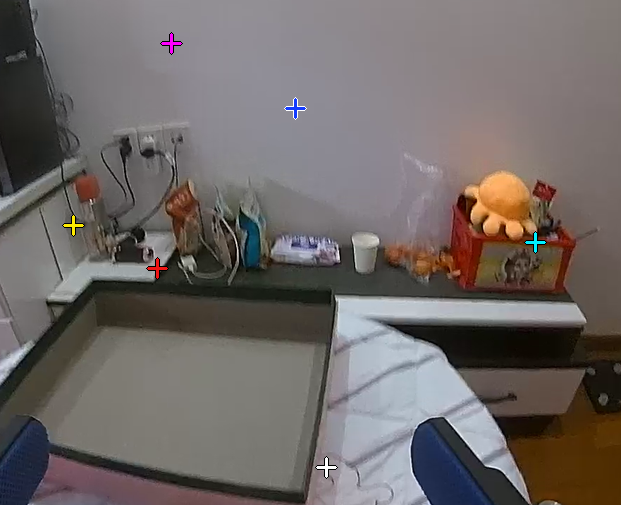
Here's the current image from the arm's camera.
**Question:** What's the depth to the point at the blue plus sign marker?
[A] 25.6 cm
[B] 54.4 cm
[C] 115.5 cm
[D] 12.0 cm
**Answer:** C

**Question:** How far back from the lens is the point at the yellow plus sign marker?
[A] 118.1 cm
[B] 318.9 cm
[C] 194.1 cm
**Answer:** A

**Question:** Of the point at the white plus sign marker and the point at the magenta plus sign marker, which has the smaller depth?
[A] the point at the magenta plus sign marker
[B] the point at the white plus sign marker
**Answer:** B

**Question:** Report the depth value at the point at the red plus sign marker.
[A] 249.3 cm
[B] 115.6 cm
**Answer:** B

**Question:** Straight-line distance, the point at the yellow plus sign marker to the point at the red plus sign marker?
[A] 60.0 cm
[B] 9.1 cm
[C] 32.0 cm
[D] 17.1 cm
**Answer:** C

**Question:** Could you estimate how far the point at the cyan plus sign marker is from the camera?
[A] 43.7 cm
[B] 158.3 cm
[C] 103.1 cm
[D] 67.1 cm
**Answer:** C

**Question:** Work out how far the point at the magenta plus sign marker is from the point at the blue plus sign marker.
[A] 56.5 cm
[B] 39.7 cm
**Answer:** B

